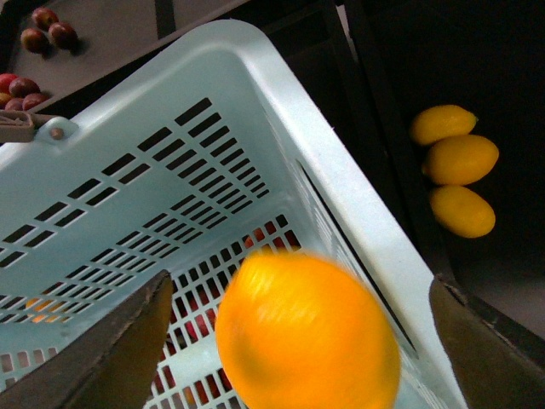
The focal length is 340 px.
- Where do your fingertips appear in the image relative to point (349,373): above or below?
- Above.
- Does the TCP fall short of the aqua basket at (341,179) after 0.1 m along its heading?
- No.
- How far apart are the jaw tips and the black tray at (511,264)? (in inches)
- 16.2 in.
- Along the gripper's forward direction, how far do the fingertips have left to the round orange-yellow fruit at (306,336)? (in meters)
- 0.011 m.
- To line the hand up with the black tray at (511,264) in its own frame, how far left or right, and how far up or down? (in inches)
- Right: 10.9 in / down: 7.5 in.
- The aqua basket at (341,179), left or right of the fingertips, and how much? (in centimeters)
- Right: 2.0 cm.
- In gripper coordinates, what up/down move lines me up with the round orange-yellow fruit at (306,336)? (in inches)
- Down: 1.4 in.
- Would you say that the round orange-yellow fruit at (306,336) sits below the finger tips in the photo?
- Yes.
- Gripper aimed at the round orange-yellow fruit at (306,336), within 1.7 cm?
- No.
